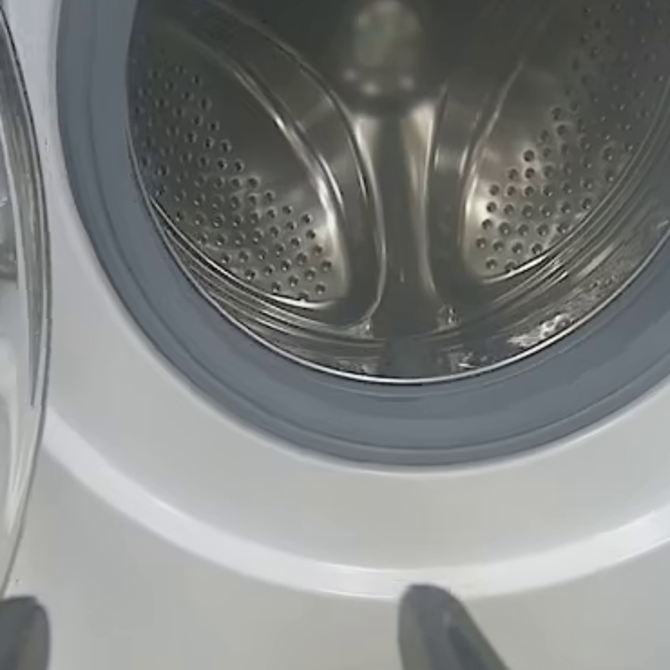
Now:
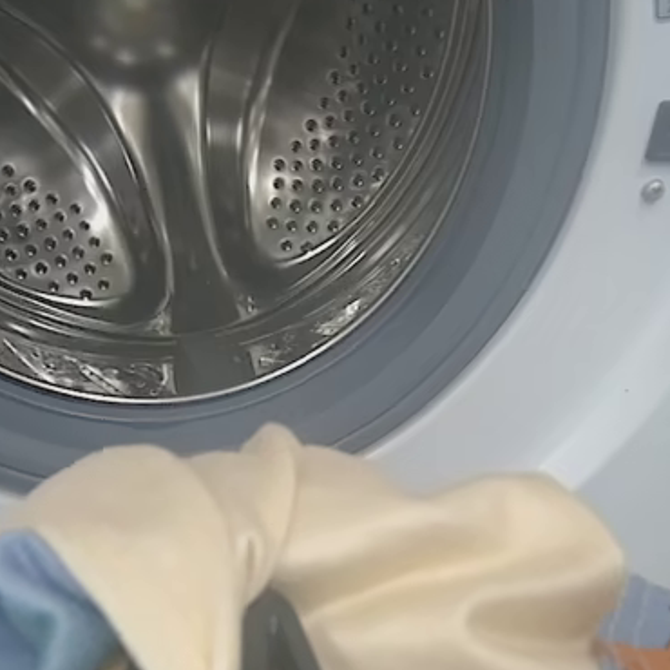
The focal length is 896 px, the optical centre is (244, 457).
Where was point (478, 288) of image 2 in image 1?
out of view
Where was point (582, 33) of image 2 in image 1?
out of view
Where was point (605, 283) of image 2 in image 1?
out of view
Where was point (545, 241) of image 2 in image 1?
out of view
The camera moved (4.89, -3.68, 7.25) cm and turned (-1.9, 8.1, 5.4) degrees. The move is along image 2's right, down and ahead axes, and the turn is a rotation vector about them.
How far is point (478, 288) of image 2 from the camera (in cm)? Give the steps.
In image 1: out of view, so can't triangulate
Depth ≈ 35.4 cm
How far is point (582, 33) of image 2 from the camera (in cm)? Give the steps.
In image 1: out of view, so can't triangulate
Depth ≈ 30.3 cm
